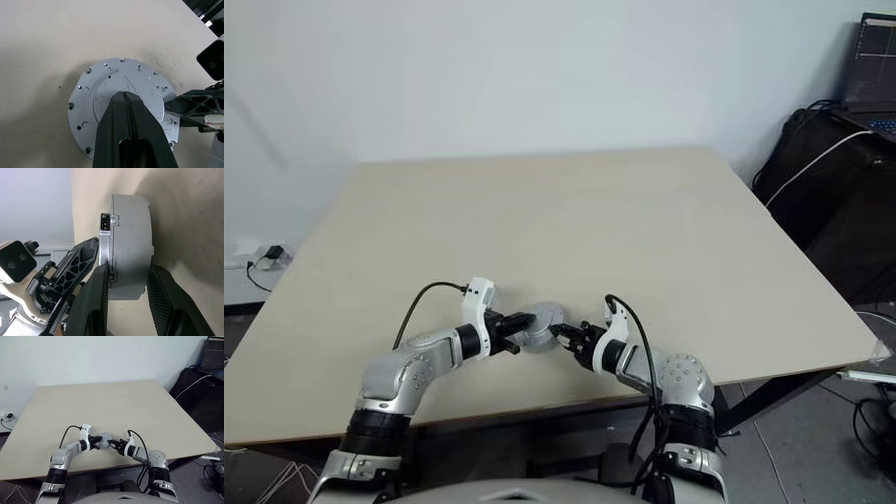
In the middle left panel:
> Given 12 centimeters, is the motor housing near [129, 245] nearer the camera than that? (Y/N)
Y
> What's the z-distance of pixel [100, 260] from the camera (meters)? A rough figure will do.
It's about 0.09 meters away.
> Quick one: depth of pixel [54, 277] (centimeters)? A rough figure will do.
14 centimeters, roughly.
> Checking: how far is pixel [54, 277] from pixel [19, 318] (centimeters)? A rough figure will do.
About 9 centimeters, straight-line.
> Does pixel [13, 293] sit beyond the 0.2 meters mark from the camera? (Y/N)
N
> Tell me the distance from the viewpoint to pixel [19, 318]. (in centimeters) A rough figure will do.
It's about 17 centimeters away.
